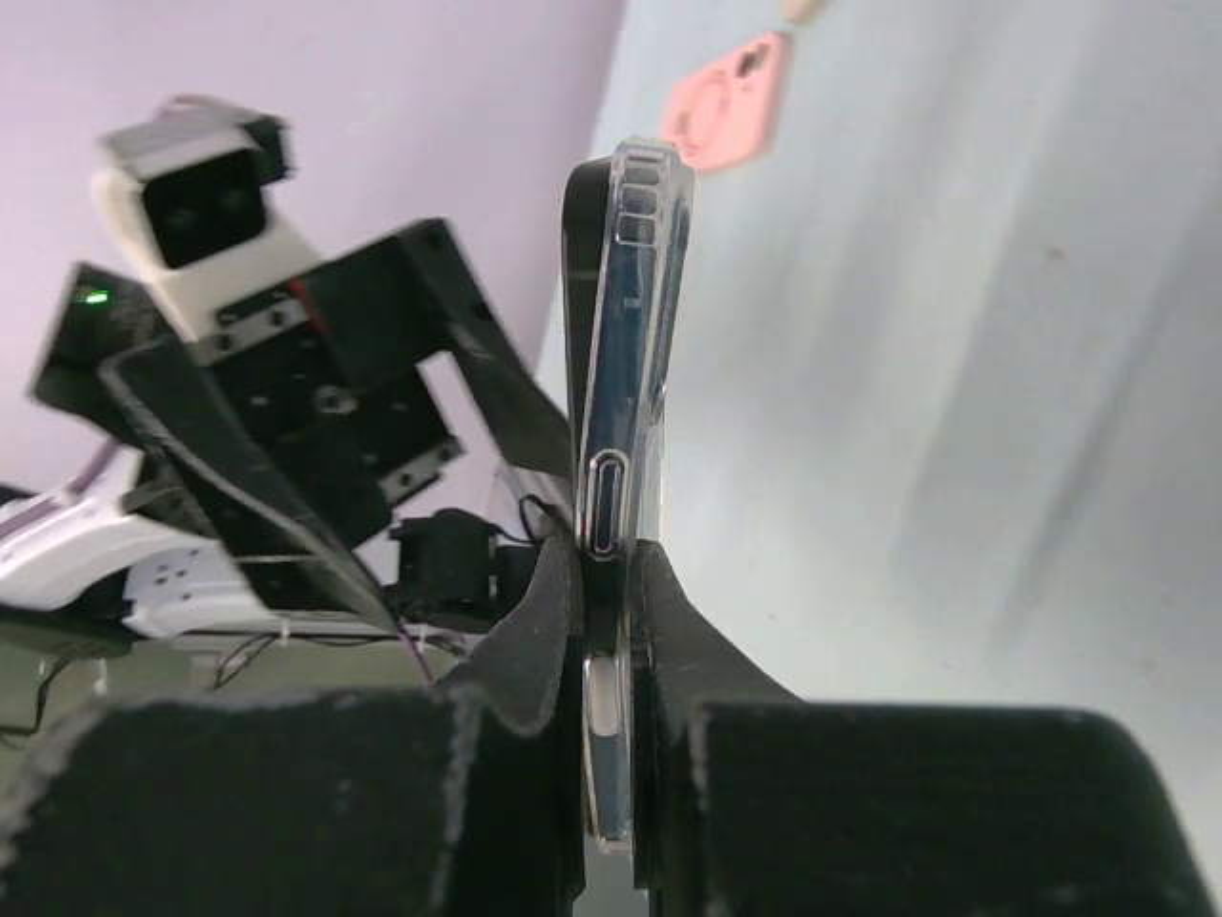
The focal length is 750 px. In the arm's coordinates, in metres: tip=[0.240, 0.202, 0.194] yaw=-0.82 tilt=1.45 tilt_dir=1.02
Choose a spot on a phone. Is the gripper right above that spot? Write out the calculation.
Phone: at (594, 363)
Where the gripper would land: (1160, 615)
Error right in the picture ≈ 0.031 m (measured in the arm's xy plane; from this camera angle, the point appears left of the landing spot)
Error up in the picture ≈ 0.022 m
Picture right, in the arm's axes = (cos(yaw), sin(yaw)) = (cos(-0.82), sin(-0.82)) = (0.682, -0.731)
Picture up, in the arm's axes = (-sin(yaw), cos(yaw)) = (0.731, 0.682)
Move = error right × picture right + error up × picture up = 0.031 × (0.682, -0.731) + 0.022 × (0.731, 0.682) = (0.037, -0.008) m
Target = tip + move = (0.240, 0.202) + (0.037, -0.008) = (0.277, 0.194) m
Distance to move = √(0.037² + (-0.008)²) = 0.038 m
Lined up (within 0.02 m)? 0.038 ≥ 0.02, so no
